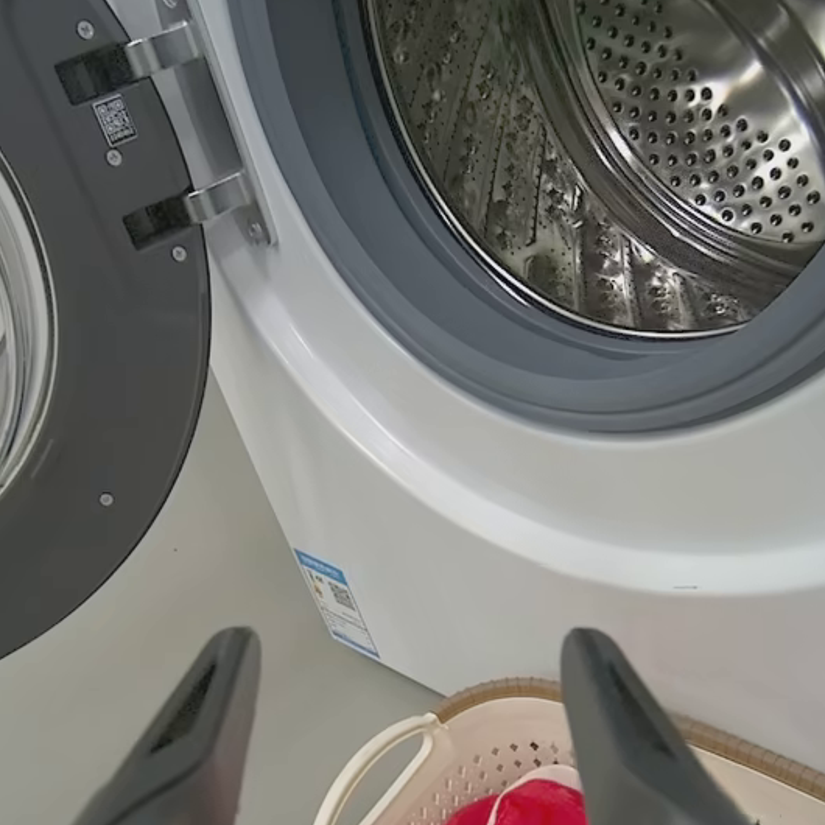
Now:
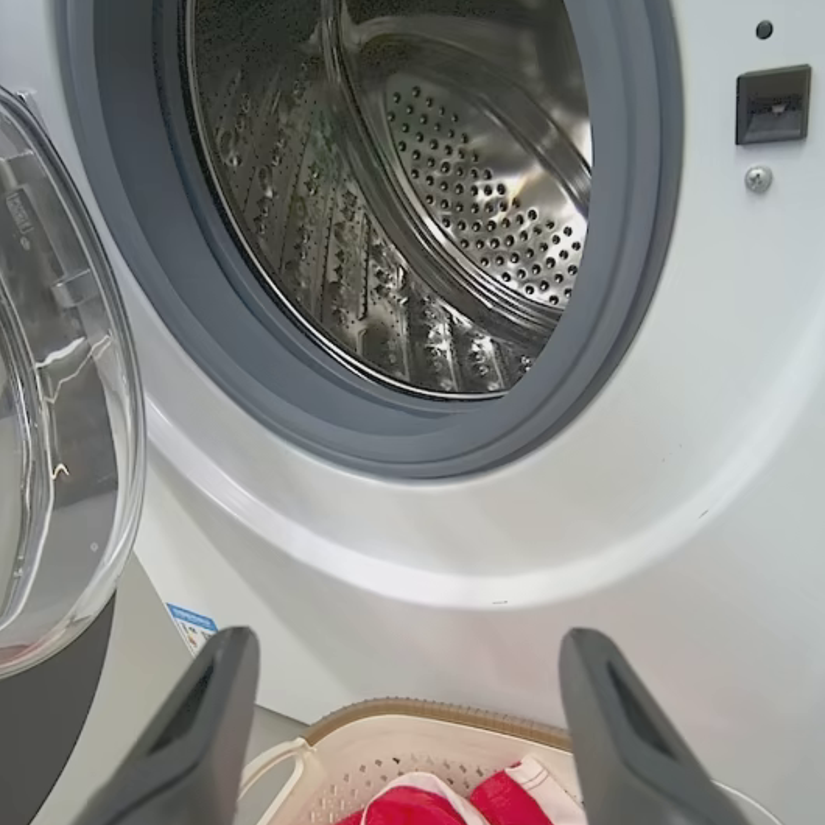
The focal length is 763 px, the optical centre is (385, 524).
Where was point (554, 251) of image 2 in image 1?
[764, 169]
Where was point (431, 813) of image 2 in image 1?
[572, 814]
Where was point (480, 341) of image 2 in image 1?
[662, 274]
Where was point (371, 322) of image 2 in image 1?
[539, 249]
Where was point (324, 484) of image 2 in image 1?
[474, 428]
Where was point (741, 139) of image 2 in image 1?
out of view
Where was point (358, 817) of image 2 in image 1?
[488, 807]
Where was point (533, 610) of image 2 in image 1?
[731, 601]
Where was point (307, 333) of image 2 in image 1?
[472, 253]
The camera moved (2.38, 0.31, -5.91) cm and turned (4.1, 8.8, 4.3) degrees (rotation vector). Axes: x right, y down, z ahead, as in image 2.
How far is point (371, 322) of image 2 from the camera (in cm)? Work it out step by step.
Match in image 1: (539, 249)
Lens distortion: small
Corrected for the turn = (539, 249) rotated by (-4.1, -8.8, -4.3) degrees = (400, 307)
Shift in x = 400 − 371 = 29 px
Pixels from centre = 400 − 385 = 15 px
Depth = (focal length × move right − pixels from centre × move ahead) / shift = (763 × 2.38 − 15 × (-5.91)) / 29 = (1815.94 − (-88.65)) / 29 = 1904.59 / 29 = 65.7 cm
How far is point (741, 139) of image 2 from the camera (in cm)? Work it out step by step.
Match in image 1: out of view, so can't triangulate
Depth by eye ≈ 26.2 cm
